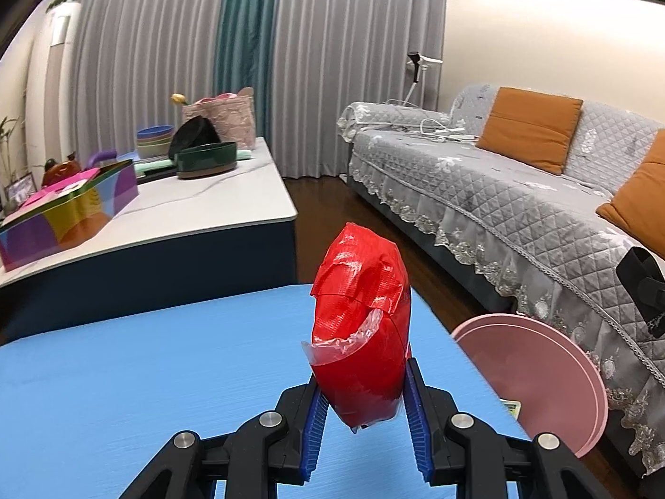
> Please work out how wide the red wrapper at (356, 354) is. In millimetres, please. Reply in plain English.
The span of the red wrapper at (356, 354) from edge to edge is 33 mm.
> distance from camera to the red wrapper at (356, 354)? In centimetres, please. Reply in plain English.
The z-distance from the camera to the red wrapper at (356, 354) is 8.7 cm.
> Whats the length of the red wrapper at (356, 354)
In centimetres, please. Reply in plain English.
The maximum extent of the red wrapper at (356, 354) is roughly 7.3 cm.
